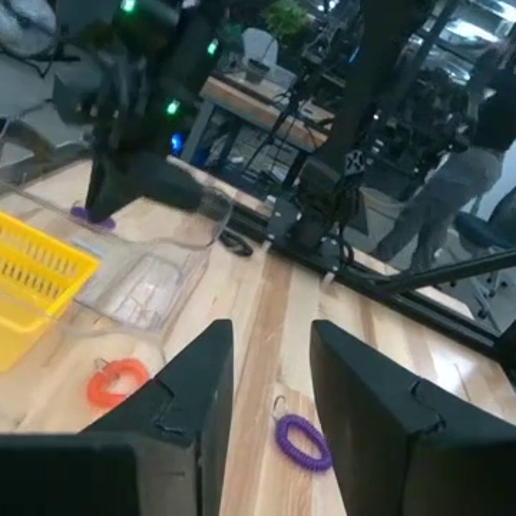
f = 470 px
What horizontal-and-vertical displacement aligns the gripper with the purple keychain @ (301, 443)?
[A] right 4.9 cm / up 22.8 cm
[B] right 4.9 cm / down 22.8 cm
[C] left 4.9 cm / up 22.8 cm
[D] left 4.9 cm / down 22.8 cm

B

Determine how far the end effector tips are from the orange keychain @ (116, 383).
[A] 28.3 cm
[B] 13.5 cm
[C] 6.5 cm

A

Tool tip moves 10 cm along its heading. Still short of the purple keychain @ (301, 443) afterwards?
[A] No
[B] Yes

B

